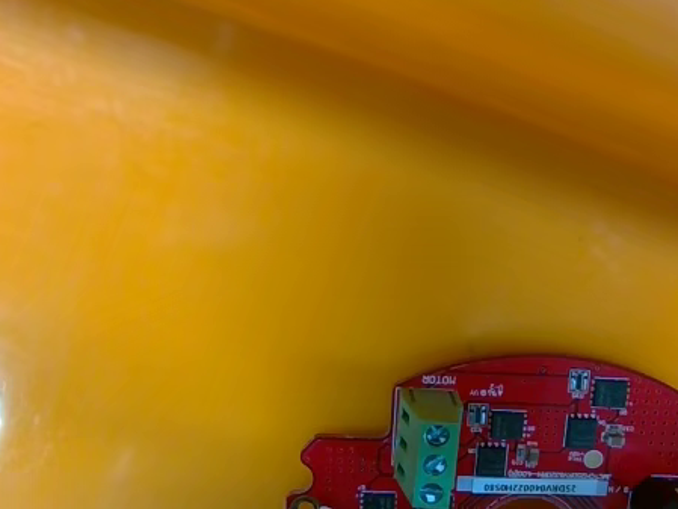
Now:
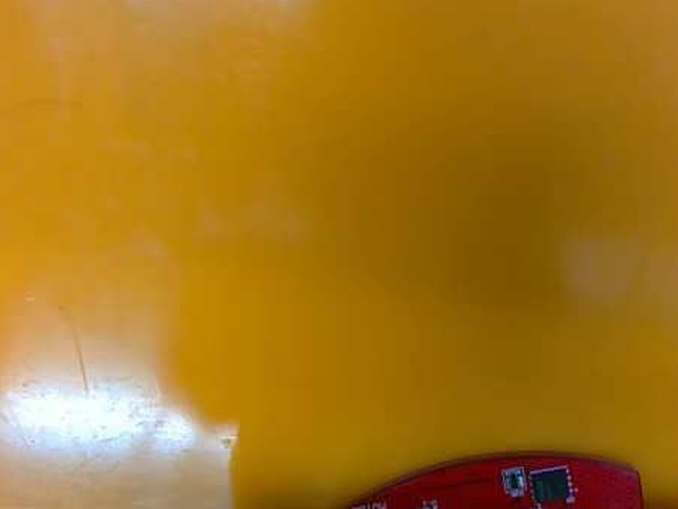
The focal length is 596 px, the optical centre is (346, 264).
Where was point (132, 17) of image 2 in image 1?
out of view
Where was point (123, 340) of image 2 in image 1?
out of view
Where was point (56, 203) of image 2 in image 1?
out of view
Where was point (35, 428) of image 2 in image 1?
out of view
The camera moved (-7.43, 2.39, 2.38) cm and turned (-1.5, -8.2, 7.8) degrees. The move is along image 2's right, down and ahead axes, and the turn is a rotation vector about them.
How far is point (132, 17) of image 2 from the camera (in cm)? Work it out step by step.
In image 1: out of view, so can't triangulate
Depth ≈ 7.6 cm
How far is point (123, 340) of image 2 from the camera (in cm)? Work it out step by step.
In image 1: out of view, so can't triangulate
Depth ≈ 9.3 cm
